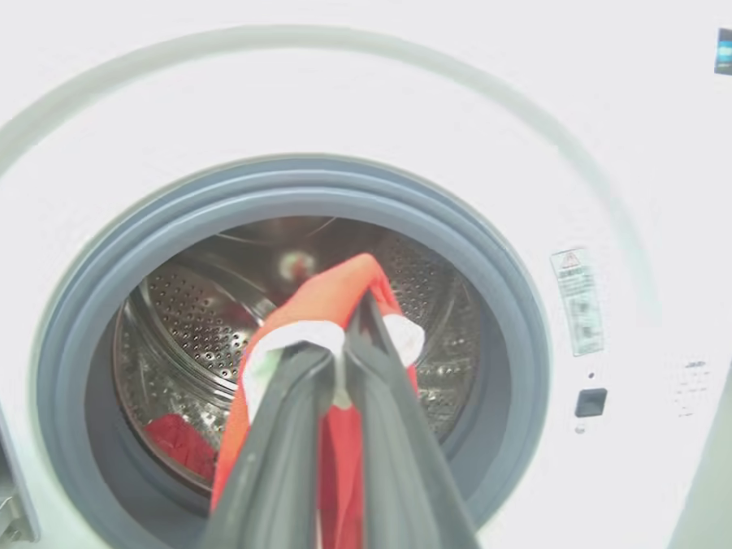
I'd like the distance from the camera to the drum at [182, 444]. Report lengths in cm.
about 49.1 centimeters
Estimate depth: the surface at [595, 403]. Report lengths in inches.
about 12.0 inches
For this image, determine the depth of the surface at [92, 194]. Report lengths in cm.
about 20.7 centimeters
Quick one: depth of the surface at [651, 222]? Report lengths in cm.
about 24.5 centimeters
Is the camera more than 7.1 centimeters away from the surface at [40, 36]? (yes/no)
yes
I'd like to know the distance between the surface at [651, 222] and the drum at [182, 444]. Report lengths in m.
about 0.531 meters
